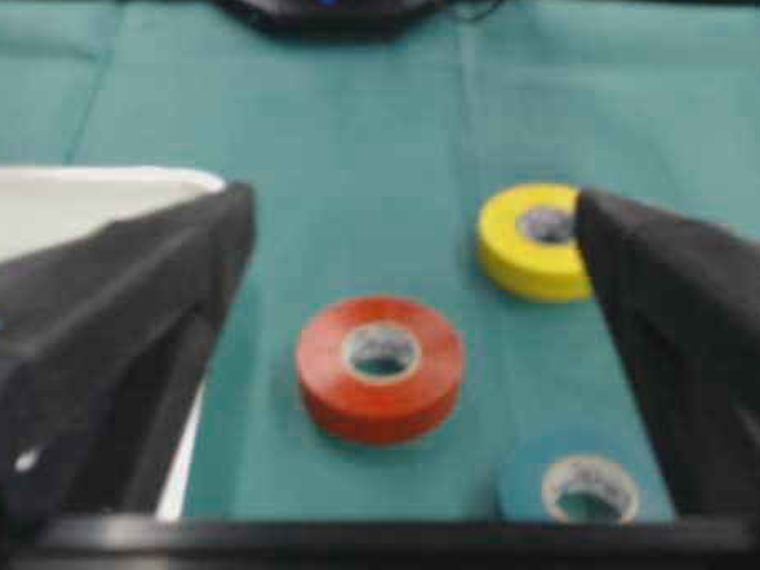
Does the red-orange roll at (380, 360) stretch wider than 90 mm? no
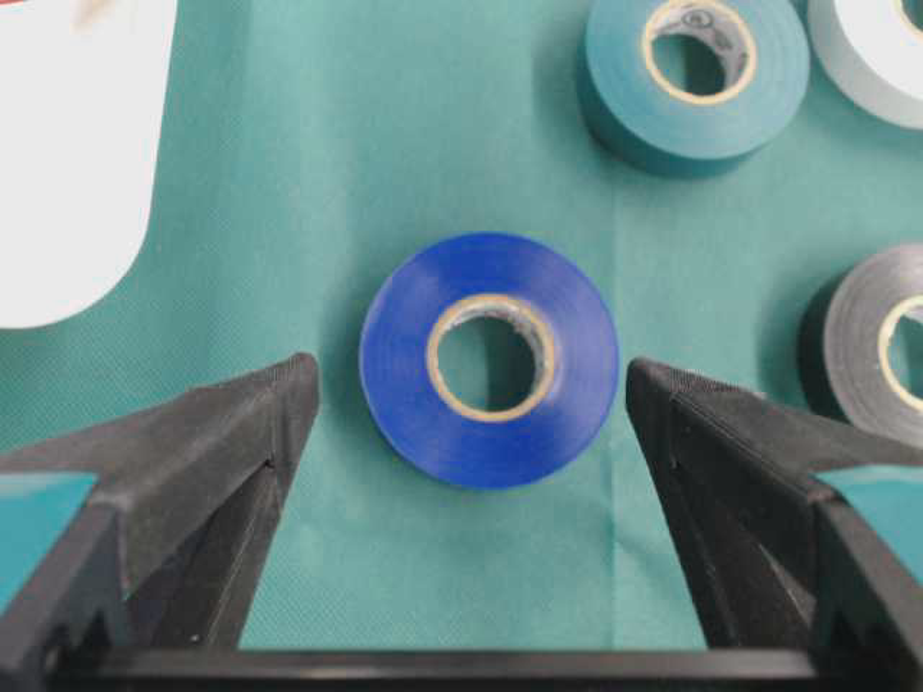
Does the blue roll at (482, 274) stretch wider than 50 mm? yes
